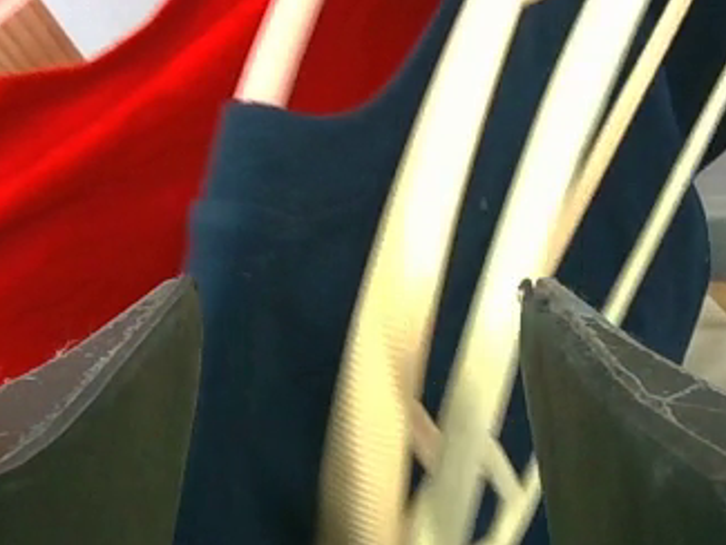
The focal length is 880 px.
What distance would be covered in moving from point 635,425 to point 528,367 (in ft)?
0.176

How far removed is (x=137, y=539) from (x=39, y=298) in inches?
9.30

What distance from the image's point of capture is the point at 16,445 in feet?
0.270

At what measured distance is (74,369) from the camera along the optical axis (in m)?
0.104

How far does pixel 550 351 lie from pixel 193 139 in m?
0.238

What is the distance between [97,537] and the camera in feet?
0.307

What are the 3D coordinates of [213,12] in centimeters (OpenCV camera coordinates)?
(-5.8, -10.0, 33.0)

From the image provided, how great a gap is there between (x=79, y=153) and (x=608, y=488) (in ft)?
0.845

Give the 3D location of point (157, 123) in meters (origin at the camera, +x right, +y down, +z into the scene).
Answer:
(-0.077, -0.056, 0.325)

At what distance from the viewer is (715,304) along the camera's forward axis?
0.606m

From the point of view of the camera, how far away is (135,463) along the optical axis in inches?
4.23

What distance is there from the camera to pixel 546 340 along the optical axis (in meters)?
0.128

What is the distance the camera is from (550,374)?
0.126 m

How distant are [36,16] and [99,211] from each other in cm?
12.4

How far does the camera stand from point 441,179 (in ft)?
0.556

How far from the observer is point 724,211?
2.266 feet

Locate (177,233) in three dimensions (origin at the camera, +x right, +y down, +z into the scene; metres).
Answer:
(-0.073, -0.016, 0.345)
